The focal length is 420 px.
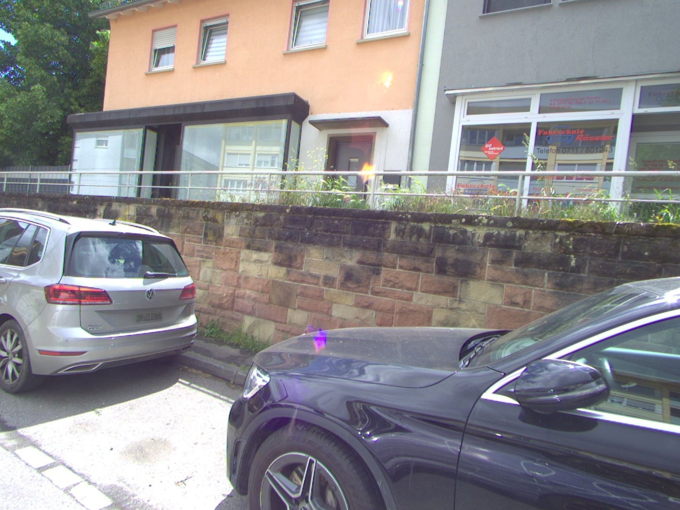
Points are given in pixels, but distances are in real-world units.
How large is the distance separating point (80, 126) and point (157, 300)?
464 inches

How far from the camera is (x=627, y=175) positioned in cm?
372

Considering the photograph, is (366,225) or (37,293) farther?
(366,225)

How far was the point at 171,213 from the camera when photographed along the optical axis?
6.40 metres

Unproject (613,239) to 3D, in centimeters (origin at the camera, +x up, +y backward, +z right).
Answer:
(13, -364, 232)

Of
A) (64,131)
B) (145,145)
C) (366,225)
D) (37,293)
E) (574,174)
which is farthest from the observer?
(64,131)

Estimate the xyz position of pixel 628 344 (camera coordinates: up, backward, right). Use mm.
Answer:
(-316, -1555, 1050)

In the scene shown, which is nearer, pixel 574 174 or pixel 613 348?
pixel 613 348

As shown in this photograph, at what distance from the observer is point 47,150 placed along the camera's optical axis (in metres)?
14.9

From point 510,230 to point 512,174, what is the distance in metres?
0.56

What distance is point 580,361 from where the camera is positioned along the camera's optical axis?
2.75 metres

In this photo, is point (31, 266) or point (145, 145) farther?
point (145, 145)

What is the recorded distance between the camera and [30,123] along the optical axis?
1417 centimetres

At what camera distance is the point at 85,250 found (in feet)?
12.2

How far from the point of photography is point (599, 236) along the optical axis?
12.2ft

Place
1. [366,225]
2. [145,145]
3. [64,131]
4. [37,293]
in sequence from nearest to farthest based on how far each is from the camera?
[37,293]
[366,225]
[145,145]
[64,131]

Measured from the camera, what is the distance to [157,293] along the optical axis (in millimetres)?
4052

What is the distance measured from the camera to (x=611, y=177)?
3813 mm

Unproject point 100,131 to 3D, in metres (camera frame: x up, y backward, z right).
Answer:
(3.63, -12.64, -7.29)

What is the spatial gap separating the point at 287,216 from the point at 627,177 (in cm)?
354

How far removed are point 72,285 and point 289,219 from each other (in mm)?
2504

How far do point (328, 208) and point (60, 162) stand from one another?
13.7 m

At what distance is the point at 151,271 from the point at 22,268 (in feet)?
3.65
